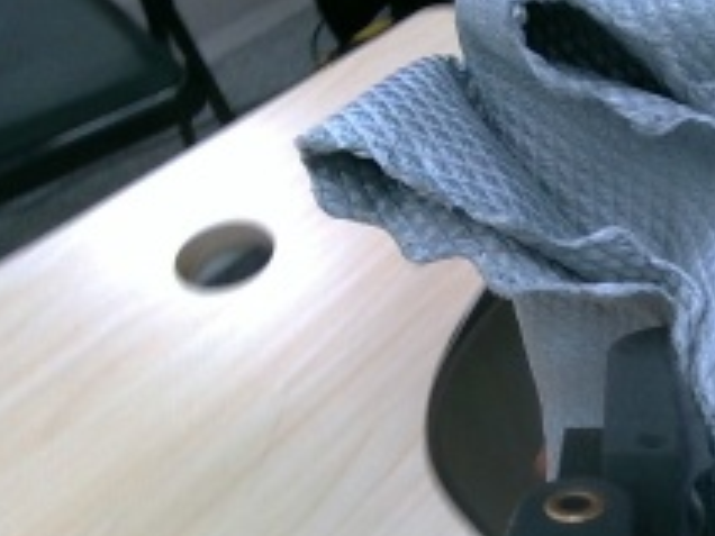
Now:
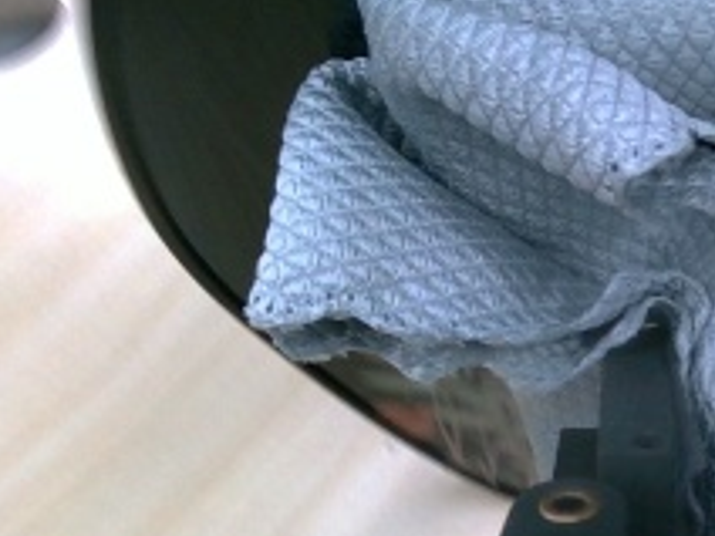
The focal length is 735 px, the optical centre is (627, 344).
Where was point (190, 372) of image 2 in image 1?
[358, 524]
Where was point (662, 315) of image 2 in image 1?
moved
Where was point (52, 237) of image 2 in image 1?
[262, 416]
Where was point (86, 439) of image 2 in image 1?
out of view
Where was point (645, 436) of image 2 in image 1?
on the gripper
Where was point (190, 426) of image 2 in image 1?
out of view
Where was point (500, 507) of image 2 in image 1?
out of view
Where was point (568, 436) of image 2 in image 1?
on the gripper
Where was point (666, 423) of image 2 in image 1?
on the gripper
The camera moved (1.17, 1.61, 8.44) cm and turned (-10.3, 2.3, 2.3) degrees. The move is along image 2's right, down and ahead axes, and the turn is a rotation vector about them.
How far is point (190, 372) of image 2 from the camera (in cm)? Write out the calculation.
Same point in image 1: (358, 524)
Lens distortion: small
Corrected for the turn = (358, 524) rotated by (10.3, -2.3, -2.3) degrees = (337, 401)
Parallax in x = 337 - 190 = 147 px
Pixels from centre = 337 - 627 = -290 px
Depth = (focal length · move right - pixels from centre · move ahead) / parallax = (735 · 1.17 - (-290) · 8.44) / 147 = (859.95 - (-2447.6)) / 147 = 3307.55 / 147 = 22.5 cm
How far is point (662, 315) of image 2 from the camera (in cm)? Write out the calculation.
Same point in image 1: it moved, so can't triangulate
Depth ≈ 9.7 cm
